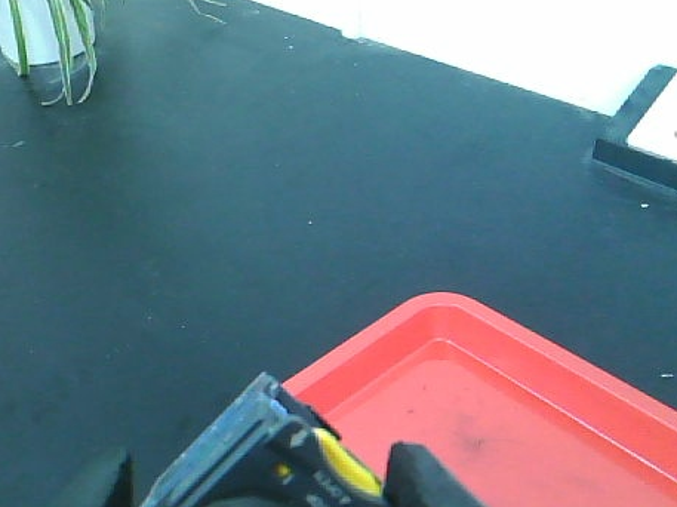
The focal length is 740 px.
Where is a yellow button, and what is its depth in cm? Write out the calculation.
Position in the image: (339, 457)
Edges: (317, 436), (377, 494)
Size in pixels = √((377 - 317)² + (494 - 436)²) = 83 px
Real size ≈ 1.3 cm
Depth = focal length × real size / size in pixels = 740 × 1.3 / 83 = 11.6 cm
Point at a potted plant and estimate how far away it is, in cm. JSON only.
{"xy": [43, 24], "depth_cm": 102.3}
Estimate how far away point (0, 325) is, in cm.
64.2
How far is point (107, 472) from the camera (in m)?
0.111
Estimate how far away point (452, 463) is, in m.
0.477
